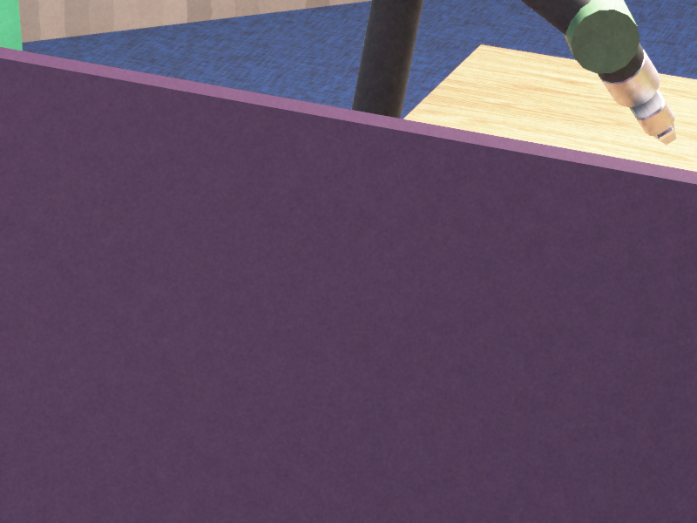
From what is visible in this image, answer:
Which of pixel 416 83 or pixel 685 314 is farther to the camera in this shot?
pixel 416 83

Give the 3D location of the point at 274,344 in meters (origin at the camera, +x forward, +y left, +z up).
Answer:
(1.784, 0.059, -0.067)

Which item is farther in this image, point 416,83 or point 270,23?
point 270,23

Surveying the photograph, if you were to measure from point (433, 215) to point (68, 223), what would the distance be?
1.088 ft

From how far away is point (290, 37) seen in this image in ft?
17.76

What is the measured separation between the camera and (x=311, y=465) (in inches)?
71.77

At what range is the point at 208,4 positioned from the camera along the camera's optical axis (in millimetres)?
5500

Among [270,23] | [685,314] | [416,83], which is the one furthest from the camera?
[270,23]

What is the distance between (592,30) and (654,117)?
169 millimetres

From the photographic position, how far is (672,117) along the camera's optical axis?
8.730 ft

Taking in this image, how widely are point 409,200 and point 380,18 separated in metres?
0.98

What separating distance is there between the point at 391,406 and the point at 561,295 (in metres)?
0.19

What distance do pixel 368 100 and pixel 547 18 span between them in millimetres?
245

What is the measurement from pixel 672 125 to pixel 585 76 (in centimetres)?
53.1

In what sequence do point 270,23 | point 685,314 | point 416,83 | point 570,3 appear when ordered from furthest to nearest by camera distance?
1. point 270,23
2. point 416,83
3. point 570,3
4. point 685,314

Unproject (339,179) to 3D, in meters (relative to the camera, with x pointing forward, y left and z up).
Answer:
(1.688, 0.007, 0.062)

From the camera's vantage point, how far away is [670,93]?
3.15 metres

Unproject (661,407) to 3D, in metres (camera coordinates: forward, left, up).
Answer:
(1.656, -0.234, -0.109)

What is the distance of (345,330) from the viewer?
1748 millimetres

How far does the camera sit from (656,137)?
2.70 metres

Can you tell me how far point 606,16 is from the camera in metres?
2.52

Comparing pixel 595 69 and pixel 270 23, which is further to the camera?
pixel 270 23

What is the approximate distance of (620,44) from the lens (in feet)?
8.34
